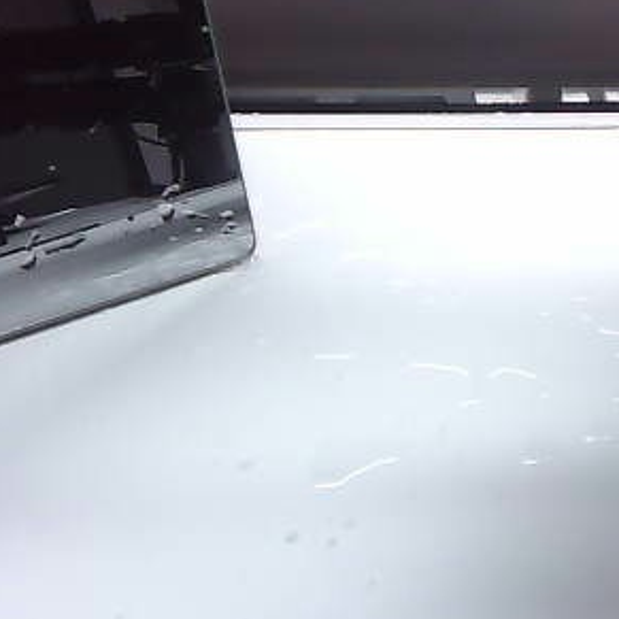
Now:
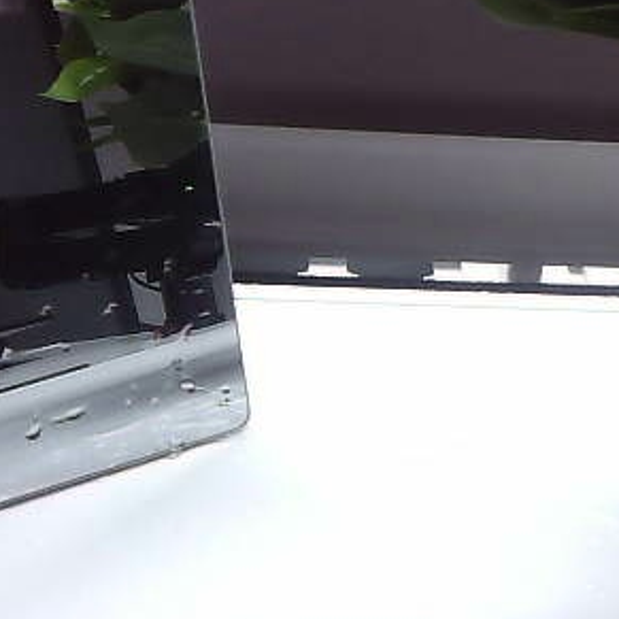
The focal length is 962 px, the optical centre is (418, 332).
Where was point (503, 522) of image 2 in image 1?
[524, 340]
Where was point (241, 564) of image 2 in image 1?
[254, 389]
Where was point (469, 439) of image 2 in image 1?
[487, 260]
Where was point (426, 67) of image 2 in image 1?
out of view
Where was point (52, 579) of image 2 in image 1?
[61, 409]
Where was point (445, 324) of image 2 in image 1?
[460, 147]
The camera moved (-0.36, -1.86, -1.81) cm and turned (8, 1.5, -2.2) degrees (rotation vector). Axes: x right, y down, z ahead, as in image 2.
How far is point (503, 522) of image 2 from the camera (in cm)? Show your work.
Match in image 1: (524, 340)
Lens distortion: small
With the camera's turn undone = (524, 340) rotated by (-8, -1.5, 2.2) degrees = (497, 479)
Parallax in y = 479 − 522 = -43 px
Pixels from centre = 479 − 332 = 147 px
Depth = (focal length × move down − pixels from centre × move ahead) ÷ parallax = (962 × (-1.86) − 147 × (-1.81)) ÷ (-43) = (-1789.32 − (-266.07)) ÷ (-43) = -1523.25 ÷ (-43) = 35.4 cm
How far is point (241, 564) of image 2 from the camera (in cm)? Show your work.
Match in image 1: (254, 389)
Lens distortion: small
With the camera's turn undone = (254, 389) rotated by (-8, -1.5, 2.2) degrees = (220, 519)
Parallax in y = 519 − 564 = -45 px
Pixels from centre = 519 − 332 = 187 px
Depth = (focal length × move down − pixels from centre × move ahead) ÷ parallax = (962 × (-1.86) − 187 × (-1.81)) ÷ (-45) = (-1789.32 − (-338.47)) ÷ (-45) = -1450.85 ÷ (-45) = 32.2 cm
